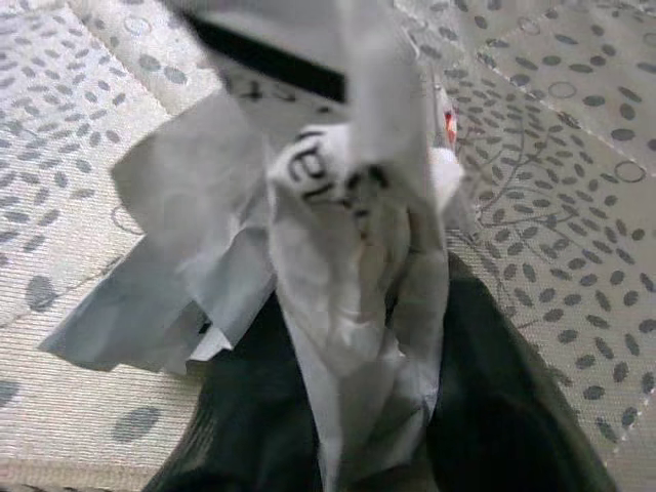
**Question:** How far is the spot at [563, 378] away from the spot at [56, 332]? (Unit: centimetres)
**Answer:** Just about 9.3 centimetres.

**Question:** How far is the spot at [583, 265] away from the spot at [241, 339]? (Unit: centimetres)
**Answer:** Just about 8.2 centimetres.

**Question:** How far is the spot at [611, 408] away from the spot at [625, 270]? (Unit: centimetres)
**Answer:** Just about 3.6 centimetres.

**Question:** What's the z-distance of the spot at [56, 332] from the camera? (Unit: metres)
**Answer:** The spot at [56, 332] sits about 0.070 metres away.

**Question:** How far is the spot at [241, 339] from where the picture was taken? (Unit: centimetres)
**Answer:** It's roughly 6.8 centimetres from the lens.

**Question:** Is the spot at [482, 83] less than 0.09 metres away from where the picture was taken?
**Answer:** Nope.

